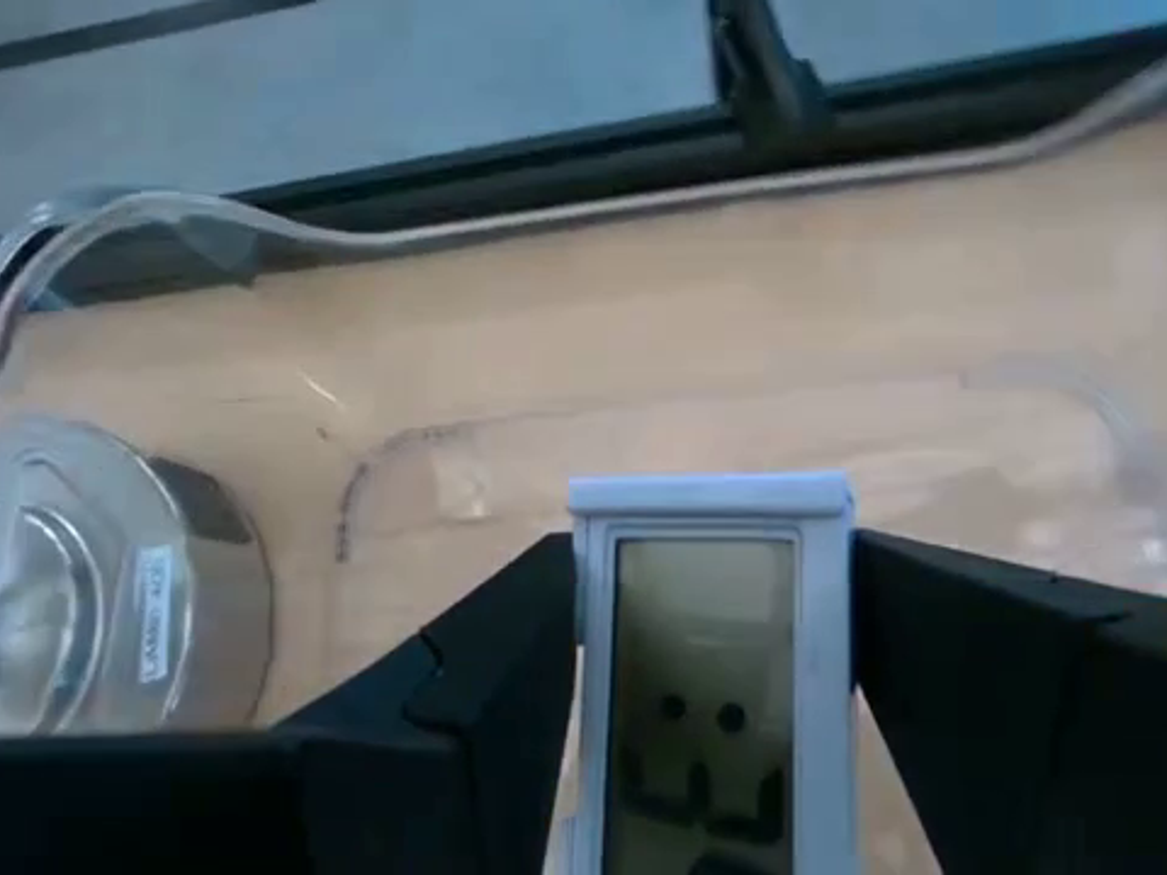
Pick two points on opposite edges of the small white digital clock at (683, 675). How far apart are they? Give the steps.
True size ≈ 3.1 cm
Edge pixels: (583, 677), (848, 672)
Size in pixels = sqrt((848 - 583)^2 + (677 - 672)^2) = 265 px
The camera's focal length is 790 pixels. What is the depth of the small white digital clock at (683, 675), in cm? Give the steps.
Depth = focal length * true size / size in pixels = 790 * 3.1 / 265 = 9.2 cm
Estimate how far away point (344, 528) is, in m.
0.233
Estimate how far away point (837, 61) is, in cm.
24.3
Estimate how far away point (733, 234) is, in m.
0.250
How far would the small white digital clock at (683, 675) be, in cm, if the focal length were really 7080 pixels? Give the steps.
Depth = focal length * true size / size in pixels = 7080 * 3.1 / 265 = 82.8 cm
